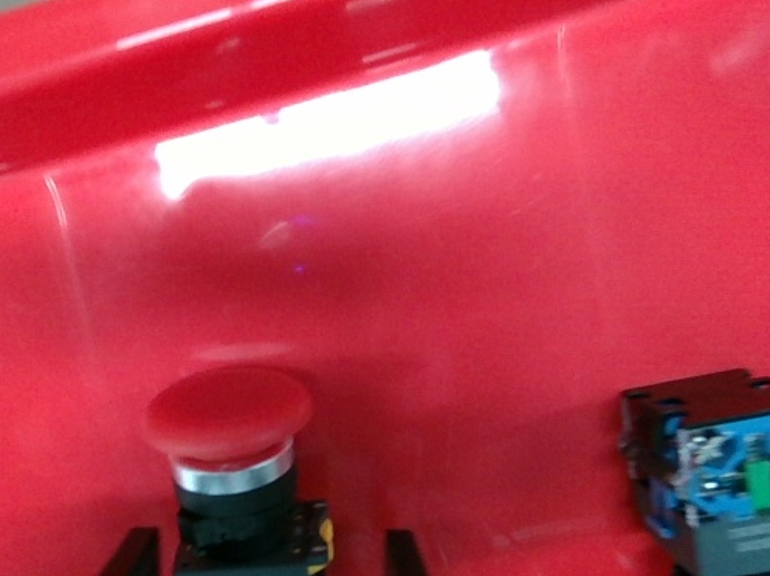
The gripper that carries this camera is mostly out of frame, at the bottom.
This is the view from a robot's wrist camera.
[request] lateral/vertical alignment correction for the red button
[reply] To line the gripper up with the red button, it should move 0.007 meters to the left and 0.046 meters up.
